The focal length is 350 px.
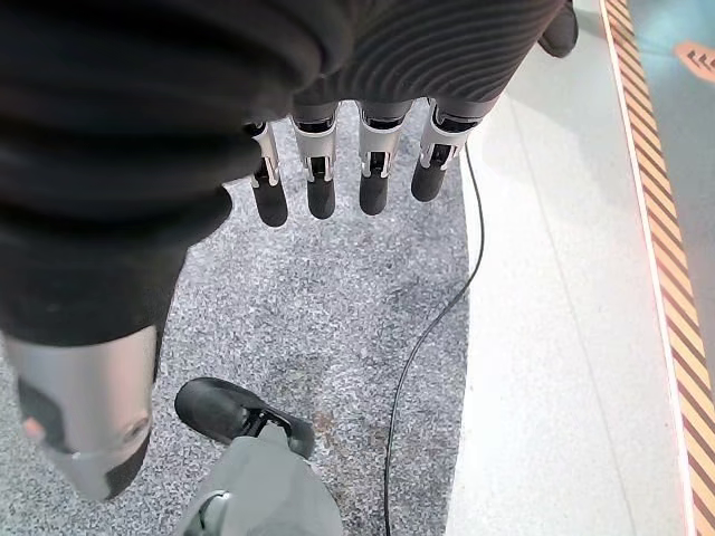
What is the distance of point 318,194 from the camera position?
18.9cm

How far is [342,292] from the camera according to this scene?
1.903ft

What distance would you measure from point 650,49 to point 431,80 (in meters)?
1.448

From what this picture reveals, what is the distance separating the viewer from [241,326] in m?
0.531

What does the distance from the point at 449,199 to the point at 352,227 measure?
0.698 ft

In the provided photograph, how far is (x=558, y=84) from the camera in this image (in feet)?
2.971

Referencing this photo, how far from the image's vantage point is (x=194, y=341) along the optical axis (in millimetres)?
512

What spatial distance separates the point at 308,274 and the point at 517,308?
1.255 feet

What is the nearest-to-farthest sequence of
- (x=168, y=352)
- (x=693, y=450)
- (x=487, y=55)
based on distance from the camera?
(x=487, y=55) → (x=168, y=352) → (x=693, y=450)

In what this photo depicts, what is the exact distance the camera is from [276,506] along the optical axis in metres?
0.216

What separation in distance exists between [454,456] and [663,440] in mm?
392

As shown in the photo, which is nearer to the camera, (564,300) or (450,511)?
(450,511)

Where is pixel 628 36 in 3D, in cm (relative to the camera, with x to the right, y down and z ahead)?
(84.8, -75.4, 104.5)

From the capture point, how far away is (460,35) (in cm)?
8.3

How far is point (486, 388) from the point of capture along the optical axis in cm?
58.0

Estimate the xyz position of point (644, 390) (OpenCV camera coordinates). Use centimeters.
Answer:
(53.9, 18.1, 64.0)

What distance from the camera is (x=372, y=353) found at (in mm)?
556

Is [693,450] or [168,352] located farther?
[693,450]

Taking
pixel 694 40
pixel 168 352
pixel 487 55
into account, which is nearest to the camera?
pixel 487 55

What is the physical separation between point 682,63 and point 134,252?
5.231 ft

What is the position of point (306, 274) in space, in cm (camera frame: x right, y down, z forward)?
(-5.9, -2.3, 57.8)

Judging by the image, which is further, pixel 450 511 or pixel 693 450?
pixel 693 450

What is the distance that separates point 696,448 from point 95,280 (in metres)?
0.904
